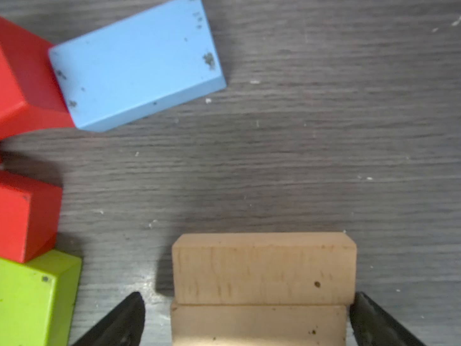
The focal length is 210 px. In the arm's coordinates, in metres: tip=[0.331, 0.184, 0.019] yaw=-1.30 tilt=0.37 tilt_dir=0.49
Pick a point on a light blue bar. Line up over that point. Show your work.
Light blue bar: at (142, 64)
Going straight down, the gripper lands at: (249, 300)
Gap right in the picture ≈ -0.037 m
Gap up in the picture ≈ 0.090 m
Picture right, in the arm's axes = (cos(yaw), sin(yaw)) = (cos(-1.30), sin(-1.30)) = (0.267, -0.964)
Picture up, in the arm's axes = (-sin(yaw), cos(yaw)) = (0.964, 0.267)
Move = gap right × picture right + gap up × picture up = -0.037 × (0.267, -0.964) + 0.090 × (0.964, 0.267) = (0.077, 0.060) m
New position = tip + move = (0.331, 0.184) + (0.077, 0.060) = (0.408, 0.244) m
Length of the move = √(0.077² + 0.060²) = 0.098 m
Lined up already (within 0.02 m)? 0.098 ≥ 0.02, so no
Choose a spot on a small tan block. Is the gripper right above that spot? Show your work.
Small tan block: at (228, 268)
Going straight down, the gripper lands at: (249, 300)
Gap right in the picture ≈ -0.008 m
Gap up in the picture ≈ 0.018 m
Picture right, in the arm's axes = (cos(yaw), sin(yaw)) = (cos(-1.30), sin(-1.30)) = (0.267, -0.964)
Picture up, in the arm's axes = (-sin(yaw), cos(yaw)) = (0.964, 0.267)
Move = gap right × picture right + gap up × picture up = -0.008 × (0.267, -0.964) + 0.018 × (0.964, 0.267) = (0.015, 0.013) m
New position = tip + move = (0.331, 0.184) + (0.015, 0.013) = (0.346, 0.197) m
Length of the move = √(0.015² + 0.013²) = 0.01985 m
Lined up (within 0.02 m)? 0.01985 < 0.02, so yes
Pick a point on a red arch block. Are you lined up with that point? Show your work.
Red arch block: at (9, 94)
Going straight down, the gripper lands at: (249, 300)
Gap right in the picture ≈ -0.075 m
Gap up in the picture ≈ 0.079 m
Picture right, in the arm's axes = (cos(yaw), sin(yaw)) = (cos(-1.30), sin(-1.30)) = (0.267, -0.964)
Picture up, in the arm's axes = (-sin(yaw), cos(yaw)) = (0.964, 0.267)
Move = gap right × picture right + gap up × picture up = -0.075 × (0.267, -0.964) + 0.079 × (0.964, 0.267) = (0.056, 0.093) m
New position = tip + move = (0.331, 0.184) + (0.056, 0.093) = (0.387, 0.277) m
Length of the move = √(0.056² + 0.093²) = 0.109 m
Lined up (within 0.02 m)? 0.109 ≥ 0.02, so no
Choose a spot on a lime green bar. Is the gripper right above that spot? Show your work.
Lime green bar: at (30, 293)
Going straight down, the gripper lands at: (249, 300)
Gap right in the picture ≈ -0.095 m
Gap up in the picture ≈ 0.004 m
Picture right, in the arm's axes = (cos(yaw), sin(yaw)) = (cos(-1.30), sin(-1.30)) = (0.267, -0.964)
Picture up, in the arm's axes = (-sin(yaw), cos(yaw)) = (0.964, 0.267)
Move = gap right × picture right + gap up × picture up = -0.095 × (0.267, -0.964) + 0.004 × (0.964, 0.267) = (-0.022, 0.093) m
New position = tip + move = (0.331, 0.184) + (-0.022, 0.093) = (0.309, 0.277) m
Length of the move = √((-0.022)² + 0.093²) = 0.096 m
Lined up (within 0.02 m)? 0.096 ≥ 0.02, so no
